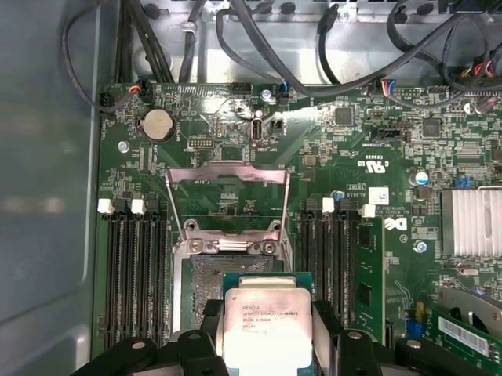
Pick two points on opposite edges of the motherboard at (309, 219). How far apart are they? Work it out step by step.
Actual size ≈ 24.0 cm
Endpoints: (98, 219), (481, 219)
Size in the image = 481 - 98 = 383 px
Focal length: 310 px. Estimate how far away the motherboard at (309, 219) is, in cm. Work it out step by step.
Distance = focal length × actual size / size in the image = 310 × 24.0 / 383 = 19.4 cm
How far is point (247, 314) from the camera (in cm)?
15.4
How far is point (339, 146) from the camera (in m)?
0.205
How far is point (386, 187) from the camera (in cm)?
20.3
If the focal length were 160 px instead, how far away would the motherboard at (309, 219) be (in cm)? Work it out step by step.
Distance = focal length × actual size / size in the image = 160 × 24.0 / 383 = 10.0 cm
